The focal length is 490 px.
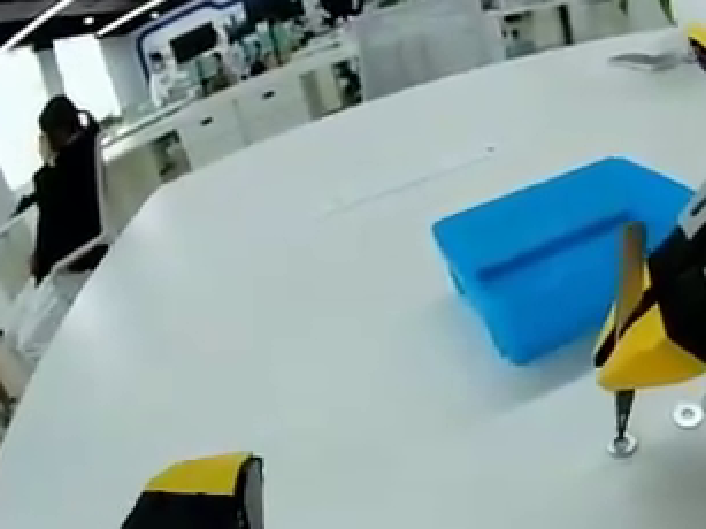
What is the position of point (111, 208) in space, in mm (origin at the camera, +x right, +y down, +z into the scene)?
(-1832, -353, 3269)

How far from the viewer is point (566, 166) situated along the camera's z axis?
478 mm

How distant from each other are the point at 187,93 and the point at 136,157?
5.688 ft

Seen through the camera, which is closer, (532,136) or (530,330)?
(530,330)

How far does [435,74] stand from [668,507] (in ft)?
5.405

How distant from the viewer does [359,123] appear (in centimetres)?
93.0

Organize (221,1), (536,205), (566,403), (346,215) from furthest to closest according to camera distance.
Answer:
(221,1), (346,215), (536,205), (566,403)

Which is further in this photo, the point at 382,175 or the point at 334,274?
the point at 382,175

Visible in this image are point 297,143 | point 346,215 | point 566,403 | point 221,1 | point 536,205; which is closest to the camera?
point 566,403

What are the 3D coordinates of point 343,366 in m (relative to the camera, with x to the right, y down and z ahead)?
(-0.009, 0.073, 0.347)

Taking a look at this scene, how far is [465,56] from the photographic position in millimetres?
1604

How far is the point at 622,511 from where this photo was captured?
177mm

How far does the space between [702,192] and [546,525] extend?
16.8 cm

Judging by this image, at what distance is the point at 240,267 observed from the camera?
0.557 meters

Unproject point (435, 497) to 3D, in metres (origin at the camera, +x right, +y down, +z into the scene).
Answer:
(0.035, 0.121, 0.230)

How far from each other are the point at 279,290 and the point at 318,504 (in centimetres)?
24.9

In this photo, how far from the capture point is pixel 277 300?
463mm

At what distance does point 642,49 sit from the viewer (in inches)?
32.20

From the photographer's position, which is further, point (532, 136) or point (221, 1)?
point (221, 1)

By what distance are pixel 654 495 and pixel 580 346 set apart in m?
0.113

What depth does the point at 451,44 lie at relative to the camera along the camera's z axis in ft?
5.216

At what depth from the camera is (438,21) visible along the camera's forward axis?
61.74 inches

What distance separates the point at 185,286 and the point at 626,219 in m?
0.490
